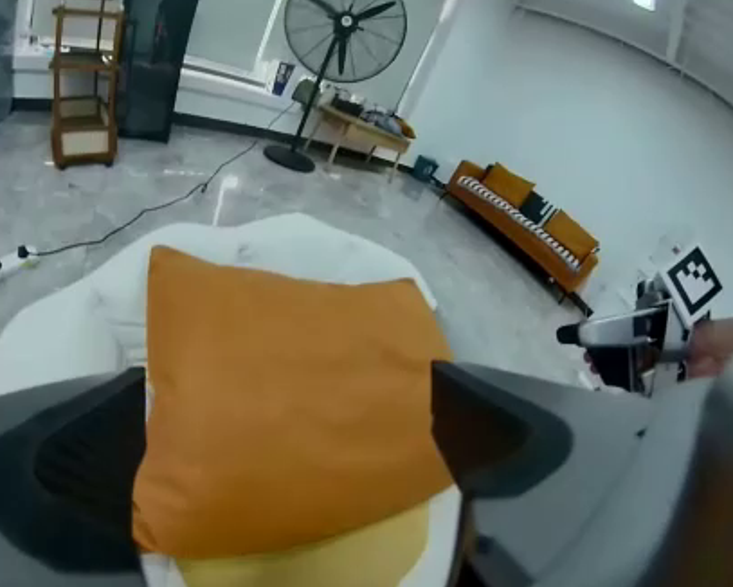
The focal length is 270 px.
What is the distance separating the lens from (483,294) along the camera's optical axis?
1.749m

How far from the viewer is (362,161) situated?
2.832m

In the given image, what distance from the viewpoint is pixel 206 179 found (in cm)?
111.8

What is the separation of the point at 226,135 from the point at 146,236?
73.69 inches

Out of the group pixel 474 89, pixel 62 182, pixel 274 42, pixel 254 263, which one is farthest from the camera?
pixel 474 89

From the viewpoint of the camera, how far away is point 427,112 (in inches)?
111.42

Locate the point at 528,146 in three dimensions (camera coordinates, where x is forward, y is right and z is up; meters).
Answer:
(2.941, 2.077, 1.657)

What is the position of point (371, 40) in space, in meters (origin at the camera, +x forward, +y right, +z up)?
(1.289, 0.135, 1.565)

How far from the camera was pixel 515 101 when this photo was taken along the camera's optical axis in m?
2.832

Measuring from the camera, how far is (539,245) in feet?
8.322

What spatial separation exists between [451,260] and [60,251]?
202.5cm

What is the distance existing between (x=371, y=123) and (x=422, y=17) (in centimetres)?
146.6

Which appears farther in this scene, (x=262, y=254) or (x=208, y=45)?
(x=208, y=45)

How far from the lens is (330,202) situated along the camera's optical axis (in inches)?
63.37

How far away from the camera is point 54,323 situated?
0.600 feet

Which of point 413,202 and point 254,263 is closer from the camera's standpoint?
point 254,263

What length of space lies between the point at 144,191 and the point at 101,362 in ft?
3.262

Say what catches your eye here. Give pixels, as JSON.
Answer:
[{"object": "pillow", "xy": [283, 388]}]
